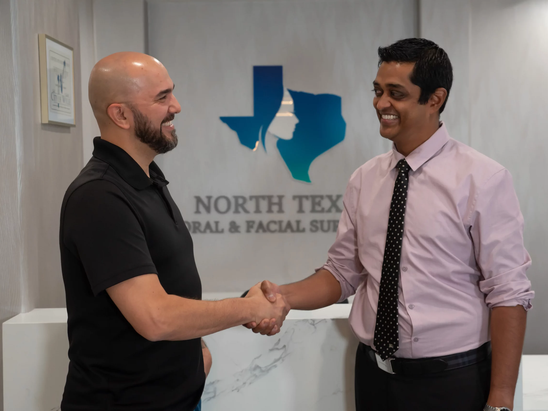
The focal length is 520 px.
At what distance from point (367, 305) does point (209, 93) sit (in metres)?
2.82

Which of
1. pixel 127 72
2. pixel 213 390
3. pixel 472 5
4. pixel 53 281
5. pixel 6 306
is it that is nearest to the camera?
pixel 127 72

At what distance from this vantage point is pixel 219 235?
13.5 feet

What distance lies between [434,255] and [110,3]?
3359mm

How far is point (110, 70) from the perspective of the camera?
1384 millimetres

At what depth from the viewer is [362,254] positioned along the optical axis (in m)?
1.65

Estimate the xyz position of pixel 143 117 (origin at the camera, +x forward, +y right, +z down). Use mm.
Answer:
(1412, -357, -240)

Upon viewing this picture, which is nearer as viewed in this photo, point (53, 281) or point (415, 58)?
point (415, 58)

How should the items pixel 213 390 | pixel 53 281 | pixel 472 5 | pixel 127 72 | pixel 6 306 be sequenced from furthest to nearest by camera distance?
1. pixel 472 5
2. pixel 53 281
3. pixel 6 306
4. pixel 213 390
5. pixel 127 72

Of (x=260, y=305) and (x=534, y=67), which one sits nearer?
(x=260, y=305)

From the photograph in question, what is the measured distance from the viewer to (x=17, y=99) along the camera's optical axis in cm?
228

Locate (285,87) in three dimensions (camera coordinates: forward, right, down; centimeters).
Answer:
(402, 9, -92)

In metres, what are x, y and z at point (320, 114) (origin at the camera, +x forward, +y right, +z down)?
(4.03, 0.36, -0.71)

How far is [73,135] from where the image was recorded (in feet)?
9.87

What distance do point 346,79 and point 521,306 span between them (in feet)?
9.49

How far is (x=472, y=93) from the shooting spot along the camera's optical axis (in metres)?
4.01

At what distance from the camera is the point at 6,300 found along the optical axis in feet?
7.46

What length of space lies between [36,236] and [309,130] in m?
2.27

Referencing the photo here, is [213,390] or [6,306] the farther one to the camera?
[6,306]

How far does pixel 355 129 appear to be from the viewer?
4034 mm

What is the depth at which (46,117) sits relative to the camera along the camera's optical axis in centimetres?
255

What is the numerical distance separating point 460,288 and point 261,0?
315 cm

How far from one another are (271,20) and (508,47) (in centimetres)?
184
